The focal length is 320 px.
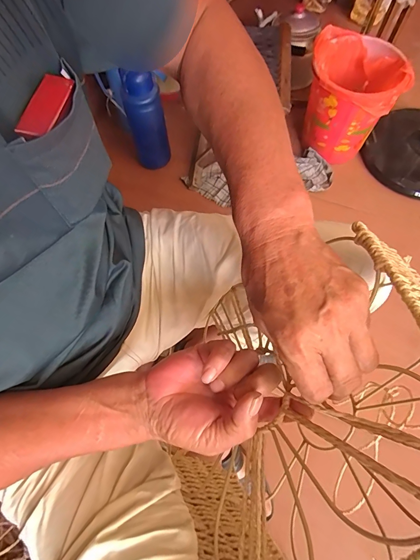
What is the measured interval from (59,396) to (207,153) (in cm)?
87.0

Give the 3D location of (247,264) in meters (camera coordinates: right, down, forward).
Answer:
(0.030, -0.012, 0.263)

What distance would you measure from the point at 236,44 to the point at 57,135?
7.40 inches

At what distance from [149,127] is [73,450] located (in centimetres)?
83.1

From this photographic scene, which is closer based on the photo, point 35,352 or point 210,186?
point 35,352

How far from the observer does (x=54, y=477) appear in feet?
1.080

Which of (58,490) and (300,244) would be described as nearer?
(300,244)

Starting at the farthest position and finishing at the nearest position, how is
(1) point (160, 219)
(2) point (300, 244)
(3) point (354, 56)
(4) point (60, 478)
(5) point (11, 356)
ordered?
(3) point (354, 56), (1) point (160, 219), (4) point (60, 478), (5) point (11, 356), (2) point (300, 244)

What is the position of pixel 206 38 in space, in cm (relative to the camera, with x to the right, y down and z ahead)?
(-0.3, -22.1, 29.6)

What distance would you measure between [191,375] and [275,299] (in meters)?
0.132

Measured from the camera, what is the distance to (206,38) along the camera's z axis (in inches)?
11.64

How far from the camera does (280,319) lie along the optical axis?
22.7 cm

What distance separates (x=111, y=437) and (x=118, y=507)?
6.7 cm

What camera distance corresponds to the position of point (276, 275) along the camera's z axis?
23.9cm

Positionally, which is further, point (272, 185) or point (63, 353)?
point (63, 353)

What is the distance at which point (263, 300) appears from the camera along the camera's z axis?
0.245m

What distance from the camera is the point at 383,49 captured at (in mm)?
859

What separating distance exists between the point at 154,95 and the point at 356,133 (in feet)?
1.876

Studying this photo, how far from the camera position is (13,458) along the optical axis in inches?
11.30

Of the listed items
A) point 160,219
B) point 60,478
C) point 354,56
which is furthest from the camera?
point 354,56

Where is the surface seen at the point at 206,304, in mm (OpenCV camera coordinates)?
(-4, 34, 448)

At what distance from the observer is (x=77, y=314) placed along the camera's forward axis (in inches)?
12.93

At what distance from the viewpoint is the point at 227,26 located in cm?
29.8
